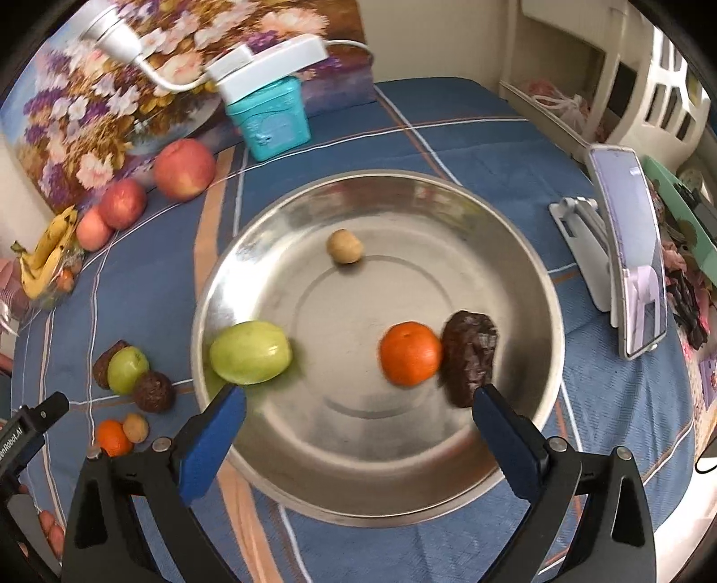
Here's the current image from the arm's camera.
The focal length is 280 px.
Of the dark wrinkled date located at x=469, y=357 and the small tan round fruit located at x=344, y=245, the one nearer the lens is the dark wrinkled date.
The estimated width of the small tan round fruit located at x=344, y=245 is 1.0 inches.
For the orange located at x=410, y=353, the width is 1.3 inches.
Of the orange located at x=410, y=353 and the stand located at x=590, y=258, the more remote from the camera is the stand.
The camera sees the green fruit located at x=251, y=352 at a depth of 5.7 inches.
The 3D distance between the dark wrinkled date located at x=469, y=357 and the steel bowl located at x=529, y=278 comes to 2.6 inches.
